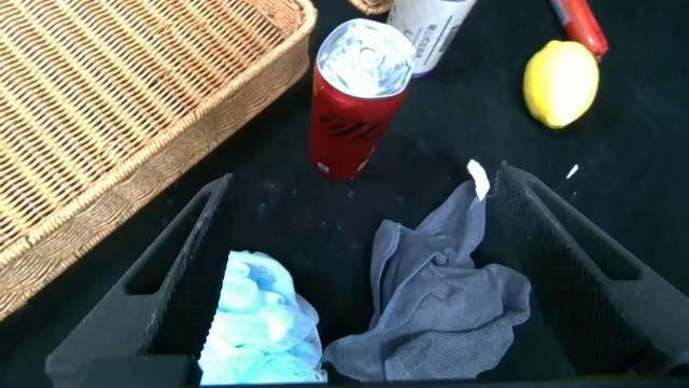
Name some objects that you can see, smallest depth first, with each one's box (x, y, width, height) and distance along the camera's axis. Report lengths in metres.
- red can: [309, 19, 104, 160]; 0.191 m
- gray cloth: [323, 181, 208, 201]; 0.262 m
- white bottle: [388, 0, 88, 77]; 0.291 m
- wicker basket: [0, 0, 317, 319]; 0.306 m
- yellow lemon: [523, 41, 76, 87]; 0.330 m

